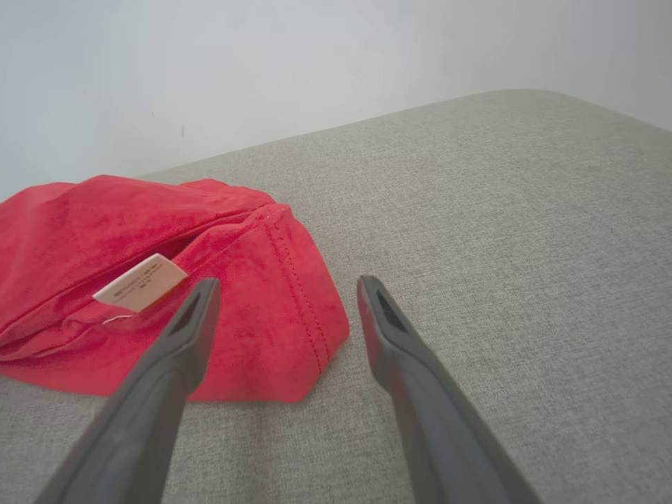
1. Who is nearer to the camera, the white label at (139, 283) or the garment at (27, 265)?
The white label
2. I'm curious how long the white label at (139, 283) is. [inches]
1.3 in
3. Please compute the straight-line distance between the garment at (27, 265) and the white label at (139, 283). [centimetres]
7.4 cm
